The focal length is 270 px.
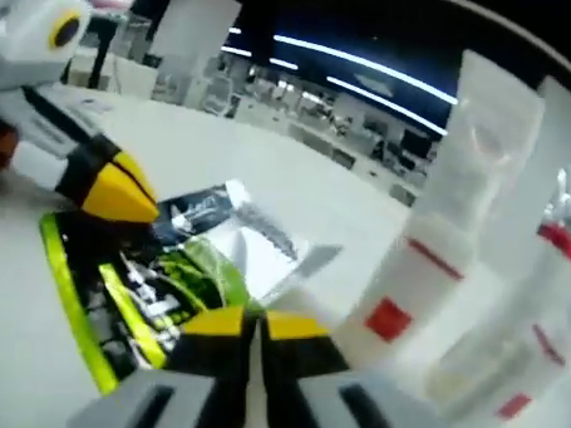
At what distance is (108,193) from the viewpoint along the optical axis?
12.2cm

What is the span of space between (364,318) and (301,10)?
4.840 m

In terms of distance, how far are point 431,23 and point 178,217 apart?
3.500m

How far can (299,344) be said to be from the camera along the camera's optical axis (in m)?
0.080

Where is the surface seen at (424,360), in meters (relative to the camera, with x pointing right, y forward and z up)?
(0.112, 0.162, -0.116)

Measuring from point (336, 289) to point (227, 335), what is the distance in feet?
0.445

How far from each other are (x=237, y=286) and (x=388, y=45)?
14.702 feet

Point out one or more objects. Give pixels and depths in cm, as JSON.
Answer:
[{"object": "green sachet", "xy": [126, 293], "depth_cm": 10.2}]

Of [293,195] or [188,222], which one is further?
[293,195]

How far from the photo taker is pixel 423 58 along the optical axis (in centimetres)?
306.2

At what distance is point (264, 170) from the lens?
412 mm

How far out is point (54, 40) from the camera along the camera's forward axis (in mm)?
82

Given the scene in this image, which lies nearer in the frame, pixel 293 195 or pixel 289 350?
pixel 289 350

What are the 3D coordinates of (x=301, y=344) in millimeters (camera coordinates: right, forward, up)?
(6, 80, -44)

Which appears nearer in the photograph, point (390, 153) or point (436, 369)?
point (436, 369)

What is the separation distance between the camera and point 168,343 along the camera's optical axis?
0.094m

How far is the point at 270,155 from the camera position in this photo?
1.743 feet

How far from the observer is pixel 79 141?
128 millimetres
